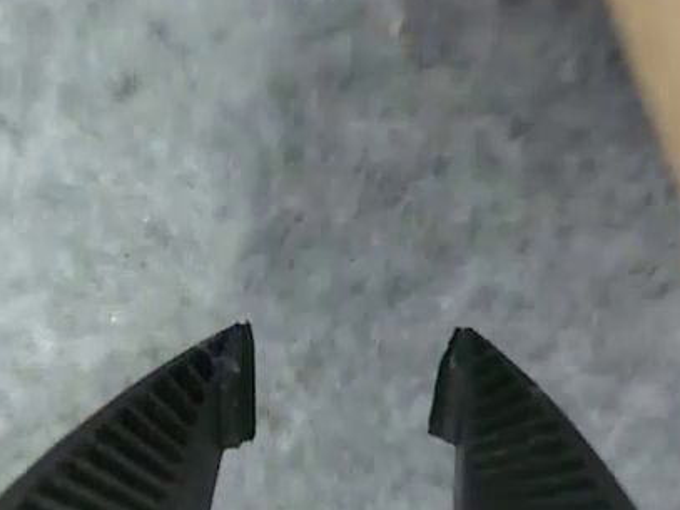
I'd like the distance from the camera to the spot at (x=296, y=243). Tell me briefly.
Depth: 14.0 centimeters.
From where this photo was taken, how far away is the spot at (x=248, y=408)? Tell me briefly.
Maybe 12.2 centimeters.
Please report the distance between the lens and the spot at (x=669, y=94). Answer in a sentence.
The camera is 10.5 centimeters from the spot at (x=669, y=94).
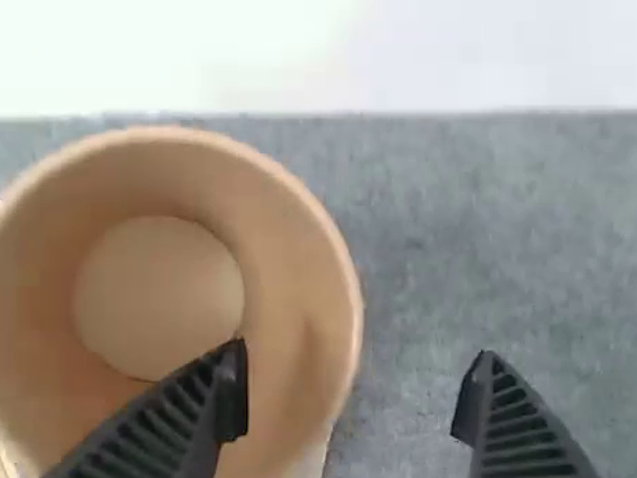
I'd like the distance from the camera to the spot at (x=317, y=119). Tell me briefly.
Depth: 44.1 centimeters.
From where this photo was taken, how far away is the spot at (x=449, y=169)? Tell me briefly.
Maybe 41.3 centimeters.
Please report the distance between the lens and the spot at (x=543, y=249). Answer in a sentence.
The camera is 38.0 centimeters from the spot at (x=543, y=249).
